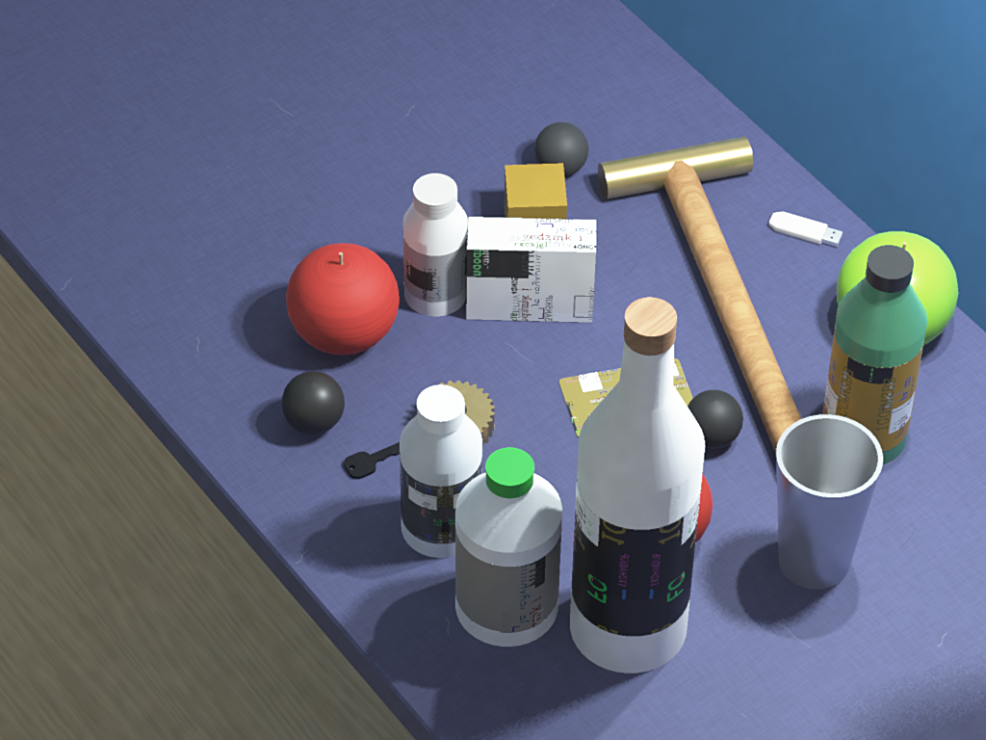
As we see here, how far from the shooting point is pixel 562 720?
199.4 cm

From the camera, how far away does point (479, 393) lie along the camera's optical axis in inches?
84.53

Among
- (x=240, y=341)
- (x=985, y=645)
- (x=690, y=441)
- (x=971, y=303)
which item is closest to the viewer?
(x=690, y=441)

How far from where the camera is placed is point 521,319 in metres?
2.211

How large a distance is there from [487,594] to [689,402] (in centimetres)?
22.8

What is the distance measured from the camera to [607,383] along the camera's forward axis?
2175 mm

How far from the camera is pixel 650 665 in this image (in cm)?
201.5

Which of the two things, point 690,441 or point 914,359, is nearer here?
point 690,441

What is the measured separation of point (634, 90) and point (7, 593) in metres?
1.062

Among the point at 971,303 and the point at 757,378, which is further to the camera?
the point at 971,303

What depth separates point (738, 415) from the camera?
2.118m

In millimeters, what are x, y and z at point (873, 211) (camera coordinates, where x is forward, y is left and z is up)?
(2781, -336, 140)

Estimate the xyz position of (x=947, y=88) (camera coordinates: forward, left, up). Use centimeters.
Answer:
(259.8, -37.4, 23.2)

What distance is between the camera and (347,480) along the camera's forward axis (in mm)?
2118

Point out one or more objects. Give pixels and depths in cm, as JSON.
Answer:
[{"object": "plug", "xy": [804, 228], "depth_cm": 226.3}, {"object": "bottle", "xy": [436, 469], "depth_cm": 200.9}]

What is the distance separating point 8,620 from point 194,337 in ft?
3.252

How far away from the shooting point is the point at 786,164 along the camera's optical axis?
231.5 centimetres

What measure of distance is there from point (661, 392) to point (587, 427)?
2.66 inches
